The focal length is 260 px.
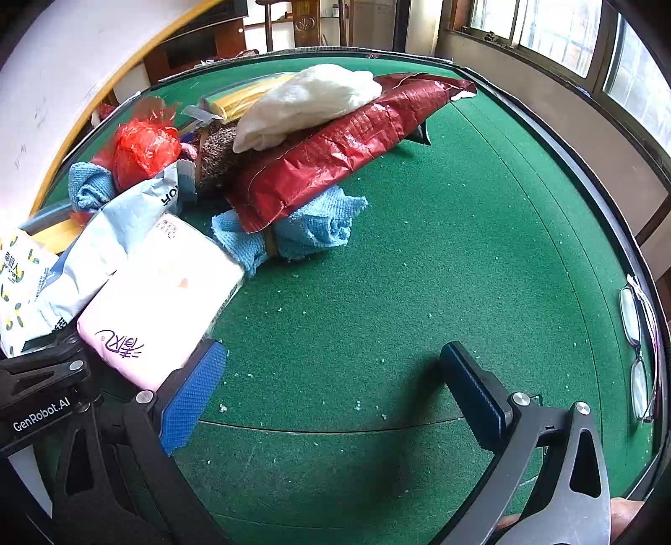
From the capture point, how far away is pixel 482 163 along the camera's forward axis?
0.647 ft

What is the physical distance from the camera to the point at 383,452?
0.089m

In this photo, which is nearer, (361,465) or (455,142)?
(361,465)

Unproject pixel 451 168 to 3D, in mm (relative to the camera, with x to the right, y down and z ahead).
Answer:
(101, -89, 189)

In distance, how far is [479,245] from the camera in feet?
0.479

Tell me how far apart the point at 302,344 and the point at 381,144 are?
110 millimetres

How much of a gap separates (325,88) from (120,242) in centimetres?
13.0

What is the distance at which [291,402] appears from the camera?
0.333ft

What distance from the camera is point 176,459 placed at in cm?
8.2

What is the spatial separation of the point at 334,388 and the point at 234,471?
0.061 meters

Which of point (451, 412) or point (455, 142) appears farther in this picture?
point (455, 142)

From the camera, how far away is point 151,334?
3.56 inches

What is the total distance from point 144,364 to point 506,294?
0.623ft

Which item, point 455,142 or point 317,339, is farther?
point 455,142

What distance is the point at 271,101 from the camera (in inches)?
4.48

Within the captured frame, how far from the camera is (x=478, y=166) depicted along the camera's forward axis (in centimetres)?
19.4

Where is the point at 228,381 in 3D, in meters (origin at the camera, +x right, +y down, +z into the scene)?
(-0.048, 0.050, 0.105)

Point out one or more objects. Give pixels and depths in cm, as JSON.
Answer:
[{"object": "light blue towel", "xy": [319, 222], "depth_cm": 11.6}, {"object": "pink pack", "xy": [164, 302], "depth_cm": 9.9}, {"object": "dark red bag", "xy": [336, 155], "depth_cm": 11.5}, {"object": "green felt table", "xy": [420, 273], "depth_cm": 13.6}]
